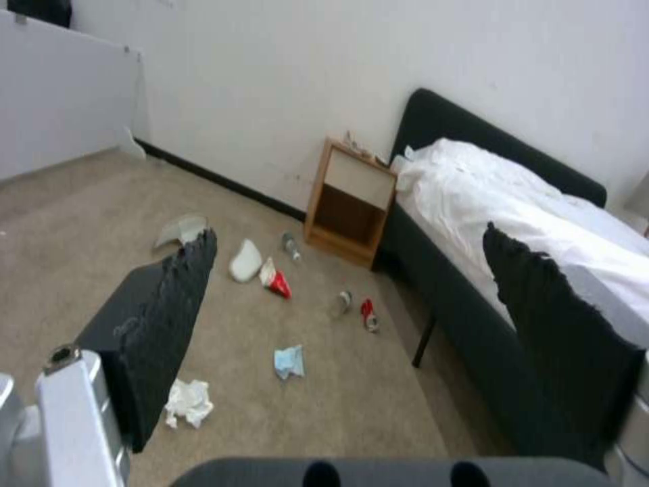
depth at the point at [443, 207]: 1.28 m
lens-to-point at [449, 413] distance: 1.09 m
the point at [116, 189] camera range: 1.41 m
